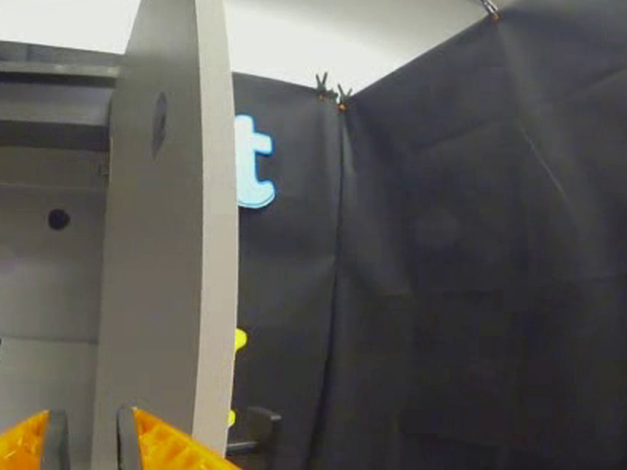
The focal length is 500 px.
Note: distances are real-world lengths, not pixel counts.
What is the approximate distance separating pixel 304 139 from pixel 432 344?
2.062 ft

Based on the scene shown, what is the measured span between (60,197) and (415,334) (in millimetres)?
726

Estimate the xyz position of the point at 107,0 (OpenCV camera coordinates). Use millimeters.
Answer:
(-622, -894, 1355)

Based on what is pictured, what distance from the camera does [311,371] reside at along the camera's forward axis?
1100 mm

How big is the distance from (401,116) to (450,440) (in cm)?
76.0

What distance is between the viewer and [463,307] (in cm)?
88.7

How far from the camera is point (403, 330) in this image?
0.98 metres

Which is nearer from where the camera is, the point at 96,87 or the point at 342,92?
the point at 96,87

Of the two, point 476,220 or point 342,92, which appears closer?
point 476,220

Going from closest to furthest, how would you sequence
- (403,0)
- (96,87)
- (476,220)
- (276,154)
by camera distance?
(96,87), (476,220), (276,154), (403,0)

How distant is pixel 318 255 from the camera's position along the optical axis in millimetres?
1151

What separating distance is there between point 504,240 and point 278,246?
50.6 centimetres

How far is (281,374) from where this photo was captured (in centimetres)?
106.3

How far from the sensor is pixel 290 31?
172.5 cm

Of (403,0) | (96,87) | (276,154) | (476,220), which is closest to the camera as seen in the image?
(96,87)

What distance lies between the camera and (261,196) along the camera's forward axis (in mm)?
1108

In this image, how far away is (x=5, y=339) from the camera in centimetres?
47.7

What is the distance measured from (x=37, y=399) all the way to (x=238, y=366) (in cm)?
56.1

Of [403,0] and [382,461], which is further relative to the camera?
[403,0]

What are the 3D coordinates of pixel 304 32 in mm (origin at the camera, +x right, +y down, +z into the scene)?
(20, -857, 1757)

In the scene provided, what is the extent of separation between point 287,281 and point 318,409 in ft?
1.15

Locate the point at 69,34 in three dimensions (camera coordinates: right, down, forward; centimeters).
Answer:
(-70.9, -71.5, 125.6)

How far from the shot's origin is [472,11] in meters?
2.43
